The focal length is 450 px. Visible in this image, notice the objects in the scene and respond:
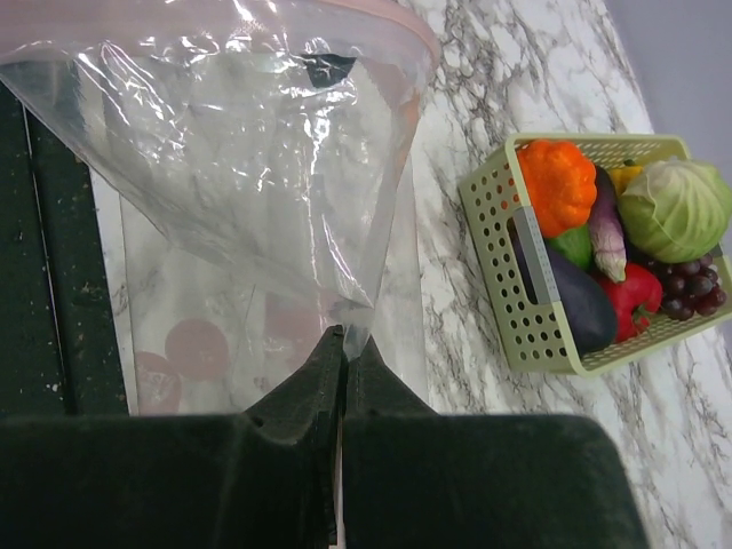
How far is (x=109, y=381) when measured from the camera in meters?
0.280

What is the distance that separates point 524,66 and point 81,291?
1.729 feet

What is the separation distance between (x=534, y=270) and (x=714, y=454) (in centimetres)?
40.0

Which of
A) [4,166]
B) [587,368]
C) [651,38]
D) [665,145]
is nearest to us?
[4,166]

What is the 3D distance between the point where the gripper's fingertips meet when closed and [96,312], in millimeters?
218

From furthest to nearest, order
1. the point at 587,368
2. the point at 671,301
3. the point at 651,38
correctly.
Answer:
the point at 651,38, the point at 671,301, the point at 587,368

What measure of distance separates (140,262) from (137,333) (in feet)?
0.159

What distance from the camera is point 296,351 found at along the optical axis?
0.338 meters

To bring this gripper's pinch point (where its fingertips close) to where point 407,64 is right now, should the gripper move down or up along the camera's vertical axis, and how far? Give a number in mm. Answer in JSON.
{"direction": "up", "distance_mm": 92}

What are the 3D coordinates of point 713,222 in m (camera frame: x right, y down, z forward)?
(0.305, -0.049, 0.394)

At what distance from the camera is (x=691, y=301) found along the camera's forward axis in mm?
468

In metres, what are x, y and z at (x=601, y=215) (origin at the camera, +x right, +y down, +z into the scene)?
(0.236, -0.063, 0.454)

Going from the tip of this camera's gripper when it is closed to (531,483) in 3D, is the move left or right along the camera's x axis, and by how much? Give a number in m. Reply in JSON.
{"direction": "right", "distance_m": 0.017}

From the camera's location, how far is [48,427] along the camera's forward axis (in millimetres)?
34

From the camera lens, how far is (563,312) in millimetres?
352

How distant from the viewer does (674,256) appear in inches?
16.49

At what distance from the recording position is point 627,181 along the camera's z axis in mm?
492

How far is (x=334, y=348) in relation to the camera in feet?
0.392

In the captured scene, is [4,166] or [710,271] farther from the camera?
[710,271]

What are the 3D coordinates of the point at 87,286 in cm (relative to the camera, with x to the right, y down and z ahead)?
(-18.3, 0.6, 28.7)

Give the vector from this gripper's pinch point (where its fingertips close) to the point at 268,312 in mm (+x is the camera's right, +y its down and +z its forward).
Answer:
(-70, 7, 185)

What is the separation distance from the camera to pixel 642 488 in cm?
46.6

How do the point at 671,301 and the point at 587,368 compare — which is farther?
the point at 671,301

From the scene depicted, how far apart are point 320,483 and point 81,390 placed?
27.4cm

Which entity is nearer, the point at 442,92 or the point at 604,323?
the point at 604,323

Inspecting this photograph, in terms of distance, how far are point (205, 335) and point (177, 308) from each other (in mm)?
26

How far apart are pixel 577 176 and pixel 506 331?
0.148m
